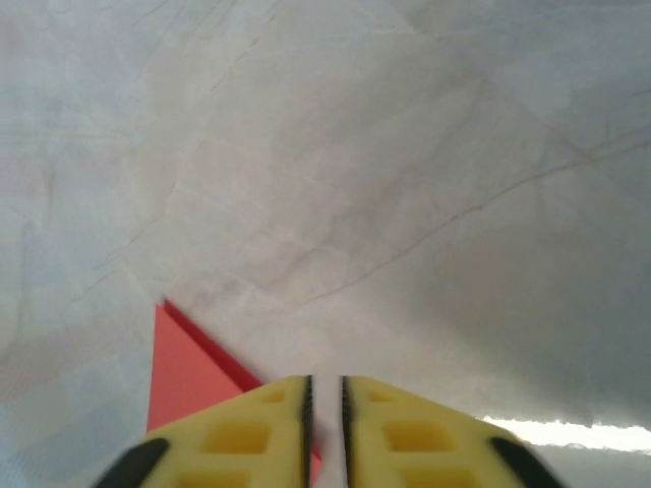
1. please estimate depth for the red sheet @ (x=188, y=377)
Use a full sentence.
Looking through the camera, the red sheet @ (x=188, y=377) is about 17.8 centimetres away.
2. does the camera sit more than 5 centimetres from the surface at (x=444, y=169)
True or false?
True
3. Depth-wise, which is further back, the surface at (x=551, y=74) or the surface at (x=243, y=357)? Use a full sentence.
Comparing the surface at (x=243, y=357) and the surface at (x=551, y=74), the more distant object is the surface at (x=243, y=357).
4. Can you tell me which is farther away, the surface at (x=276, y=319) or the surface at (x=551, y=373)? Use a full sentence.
In this photo, of the surface at (x=276, y=319) and the surface at (x=551, y=373), the more distant one is the surface at (x=276, y=319).
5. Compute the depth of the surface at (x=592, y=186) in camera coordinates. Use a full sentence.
The estimated depth of the surface at (x=592, y=186) from the camera is 7.8 centimetres.
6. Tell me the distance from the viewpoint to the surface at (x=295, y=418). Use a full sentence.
The scene depth at the surface at (x=295, y=418) is 7.0 centimetres.
